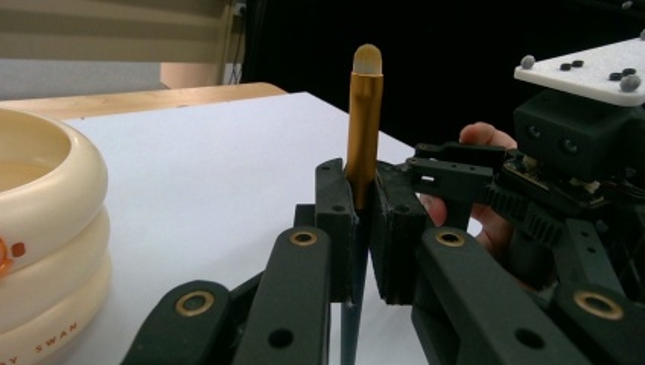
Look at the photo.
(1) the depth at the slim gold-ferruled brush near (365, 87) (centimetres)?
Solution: Around 8.8 cm.
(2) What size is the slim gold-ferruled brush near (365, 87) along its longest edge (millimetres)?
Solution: It's 46 mm long.
